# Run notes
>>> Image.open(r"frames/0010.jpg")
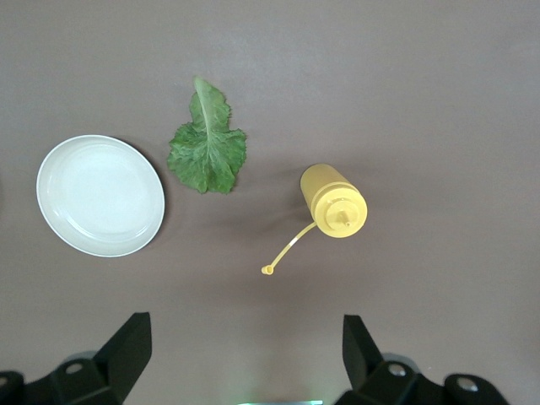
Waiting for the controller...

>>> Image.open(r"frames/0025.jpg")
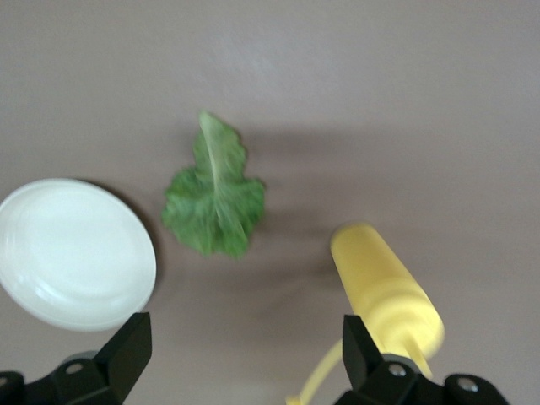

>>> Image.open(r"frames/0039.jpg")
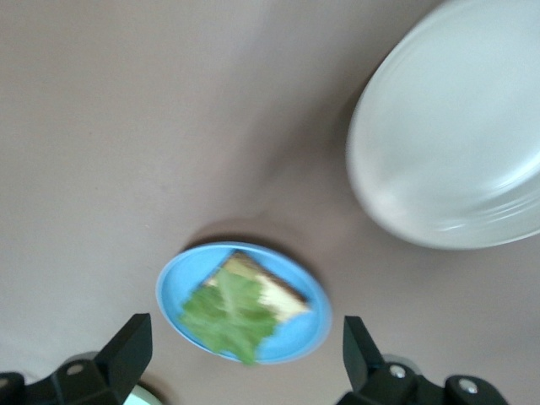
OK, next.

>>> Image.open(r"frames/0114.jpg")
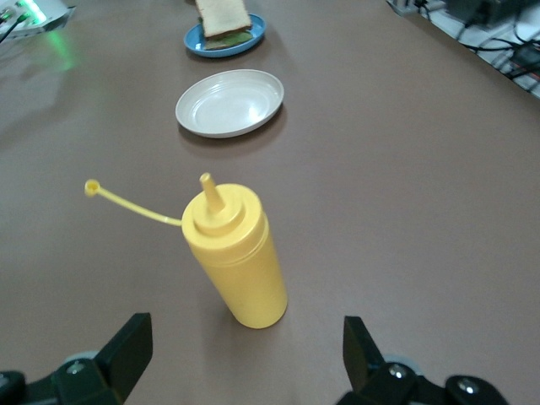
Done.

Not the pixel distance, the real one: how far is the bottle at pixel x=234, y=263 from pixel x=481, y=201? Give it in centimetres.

Straight line: 33.4 centimeters.

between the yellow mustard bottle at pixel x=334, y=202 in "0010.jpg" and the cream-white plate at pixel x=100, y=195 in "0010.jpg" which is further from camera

It's the cream-white plate.

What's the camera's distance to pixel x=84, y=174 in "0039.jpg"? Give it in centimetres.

Maybe 34.3 centimeters.

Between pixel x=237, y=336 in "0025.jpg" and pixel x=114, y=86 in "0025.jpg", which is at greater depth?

pixel x=237, y=336 in "0025.jpg"

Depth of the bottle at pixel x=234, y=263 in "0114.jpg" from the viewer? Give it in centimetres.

About 24.0 centimeters from the camera.

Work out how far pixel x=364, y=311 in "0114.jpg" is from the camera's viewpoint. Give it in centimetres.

About 34.0 centimeters from the camera.

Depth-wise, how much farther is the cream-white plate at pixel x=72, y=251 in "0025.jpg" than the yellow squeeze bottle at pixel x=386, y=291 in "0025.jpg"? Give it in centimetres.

My estimate is 14.4 centimeters.

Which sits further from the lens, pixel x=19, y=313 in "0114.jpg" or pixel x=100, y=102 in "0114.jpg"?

Pixel x=100, y=102 in "0114.jpg" is further away.

